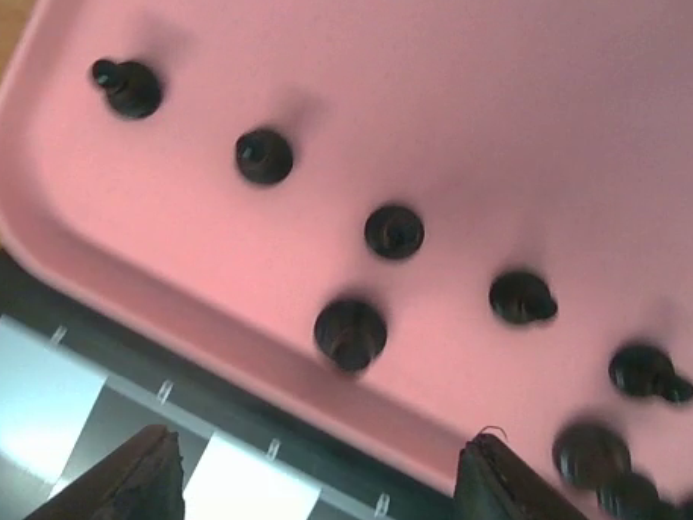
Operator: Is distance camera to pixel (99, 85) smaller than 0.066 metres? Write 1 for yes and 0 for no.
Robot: 0
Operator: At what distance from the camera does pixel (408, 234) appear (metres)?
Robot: Approximately 0.149 metres.
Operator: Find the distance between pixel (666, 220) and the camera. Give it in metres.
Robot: I'd say 0.159 metres.
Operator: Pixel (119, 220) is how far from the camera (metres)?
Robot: The depth is 0.162 metres.
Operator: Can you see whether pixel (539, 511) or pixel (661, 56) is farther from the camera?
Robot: pixel (661, 56)
